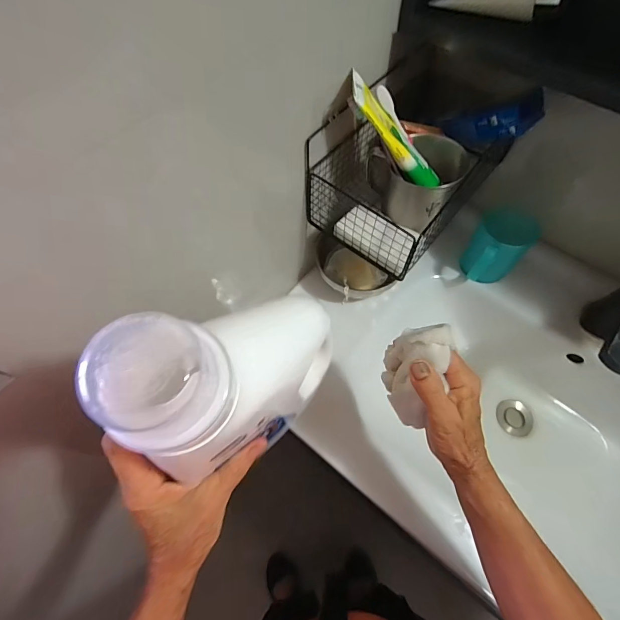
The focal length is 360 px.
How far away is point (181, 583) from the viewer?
0.250 metres

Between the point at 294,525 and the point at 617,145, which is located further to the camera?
the point at 294,525

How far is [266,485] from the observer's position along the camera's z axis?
1080mm

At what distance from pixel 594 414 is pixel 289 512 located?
846mm

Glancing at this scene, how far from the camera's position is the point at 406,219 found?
459mm

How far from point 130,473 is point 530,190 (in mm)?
677

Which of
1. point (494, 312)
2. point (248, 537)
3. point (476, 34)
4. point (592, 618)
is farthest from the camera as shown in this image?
point (248, 537)

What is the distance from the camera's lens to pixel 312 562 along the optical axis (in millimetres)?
1032

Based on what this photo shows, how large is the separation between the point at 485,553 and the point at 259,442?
8.96 inches

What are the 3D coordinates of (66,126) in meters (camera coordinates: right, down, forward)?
(-0.278, -0.209, 0.408)

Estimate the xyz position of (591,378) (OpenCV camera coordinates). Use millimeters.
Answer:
(434, 106, 550)

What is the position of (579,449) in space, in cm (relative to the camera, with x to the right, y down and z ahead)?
(43.5, 22.6, 57.6)

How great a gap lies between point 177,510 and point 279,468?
3.004ft

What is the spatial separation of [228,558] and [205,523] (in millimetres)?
950

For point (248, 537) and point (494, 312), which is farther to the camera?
point (248, 537)

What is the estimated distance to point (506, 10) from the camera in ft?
1.146

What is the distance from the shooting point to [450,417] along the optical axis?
0.940 feet

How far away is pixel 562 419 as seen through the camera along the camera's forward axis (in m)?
0.590

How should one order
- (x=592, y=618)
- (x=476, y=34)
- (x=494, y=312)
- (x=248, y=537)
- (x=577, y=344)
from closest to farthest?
(x=592, y=618), (x=476, y=34), (x=577, y=344), (x=494, y=312), (x=248, y=537)

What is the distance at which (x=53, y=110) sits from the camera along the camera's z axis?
41.5 cm

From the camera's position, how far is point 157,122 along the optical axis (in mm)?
495

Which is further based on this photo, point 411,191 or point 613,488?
point 613,488

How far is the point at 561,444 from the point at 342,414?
1.325ft
